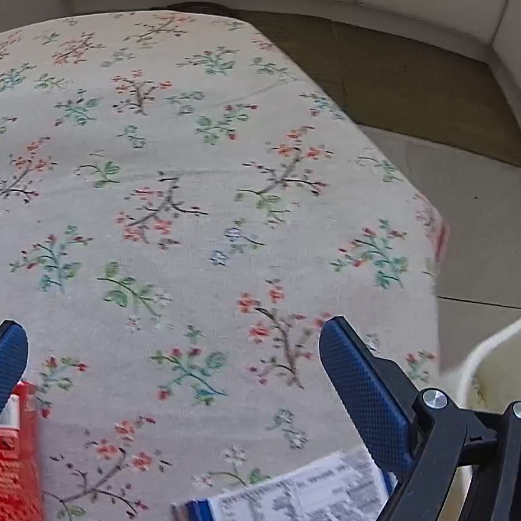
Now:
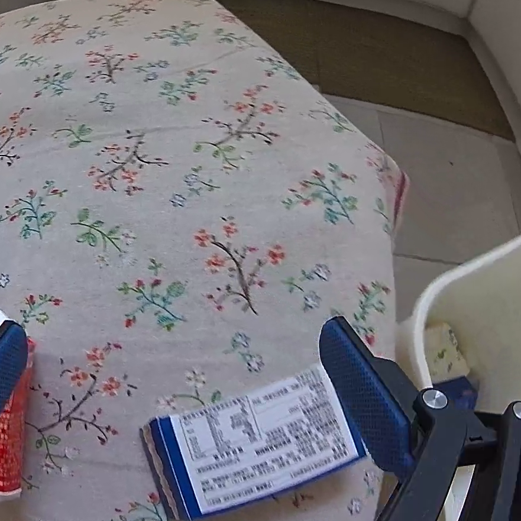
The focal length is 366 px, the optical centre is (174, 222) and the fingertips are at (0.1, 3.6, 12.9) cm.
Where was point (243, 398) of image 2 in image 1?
[287, 481]
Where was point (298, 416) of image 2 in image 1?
[342, 496]
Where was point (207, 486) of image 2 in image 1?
out of view
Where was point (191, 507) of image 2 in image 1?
out of view
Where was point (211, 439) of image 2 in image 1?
out of view
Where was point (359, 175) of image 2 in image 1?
[409, 232]
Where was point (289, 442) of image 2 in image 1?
out of view
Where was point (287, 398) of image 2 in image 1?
[332, 480]
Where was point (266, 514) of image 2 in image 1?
out of view
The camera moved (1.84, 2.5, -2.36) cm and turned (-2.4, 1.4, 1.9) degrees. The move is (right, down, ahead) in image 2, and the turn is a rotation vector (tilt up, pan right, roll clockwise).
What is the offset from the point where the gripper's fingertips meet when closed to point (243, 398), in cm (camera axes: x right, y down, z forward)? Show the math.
Same point in image 1: (287, 481)
Lens distortion: too large to triangulate
Depth by eye ≈ 15.6 cm
Right of the camera ≈ 3.3 cm
Down from the camera ≈ 8.3 cm
Offset = (right, down, depth) − fingertips = (3.3, 8.3, 15.6) − (0.1, 3.6, 12.9) = (3.2, 4.7, 2.7) cm
Would closing now pinch that exact spot? no
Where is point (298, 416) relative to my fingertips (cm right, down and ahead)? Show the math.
Same point in image 1: (342, 496)
Lens distortion: too large to triangulate
Depth by eye ≈ 14.7 cm
Right of the camera ≈ 5.8 cm
Down from the camera ≈ 9.1 cm
Offset = (right, down, depth) − fingertips = (5.8, 9.1, 14.7) − (0.1, 3.6, 12.9) = (5.7, 5.5, 1.8) cm
Would closing now pinch that exact spot? no
